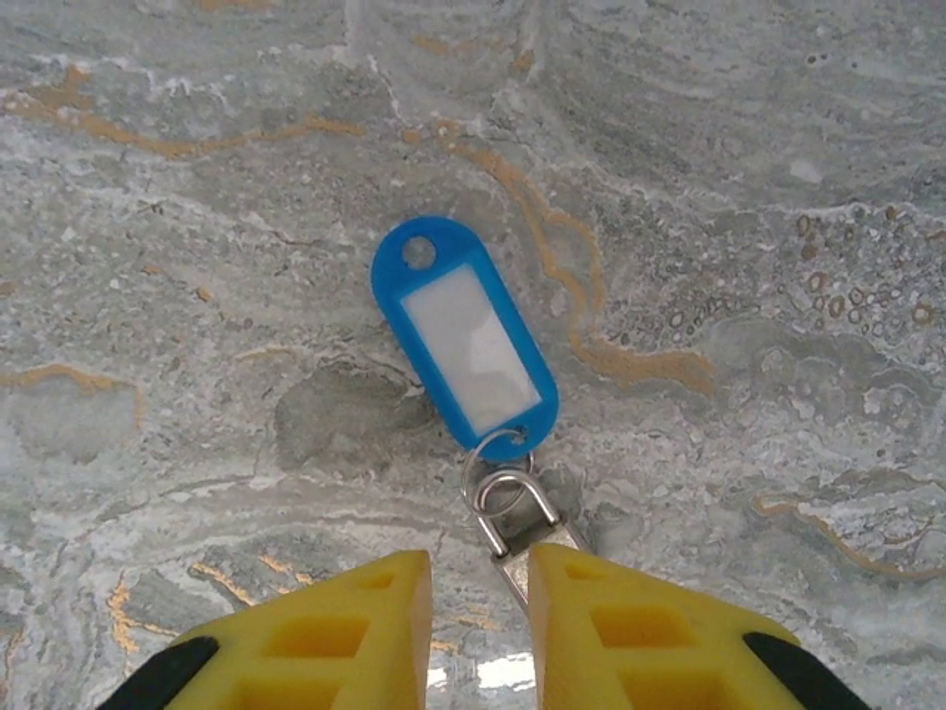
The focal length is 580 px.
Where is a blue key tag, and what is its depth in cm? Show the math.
Location: (445, 302)
Opposite edges: (403, 223), (527, 452)
Apparent size = sqrt((527 - 403)**2 + (452 - 223)**2) = 260 px
Real size ~ 4.9 cm
Depth = focal length * real size / apparent size = 580 * 4.9 / 260 = 10.9 cm
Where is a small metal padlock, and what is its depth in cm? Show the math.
Location: (510, 553)
Opposite edges: (493, 552), (552, 504)
Apparent size = sqrt((552 - 493)**2 + (552 - 504)**2) = 76 px
Real size ~ 1.6 cm
Depth = focal length * real size / apparent size = 580 * 1.6 / 76 = 12.2 cm
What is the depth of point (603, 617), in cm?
7.1
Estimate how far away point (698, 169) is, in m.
0.111
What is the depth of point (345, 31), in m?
0.098
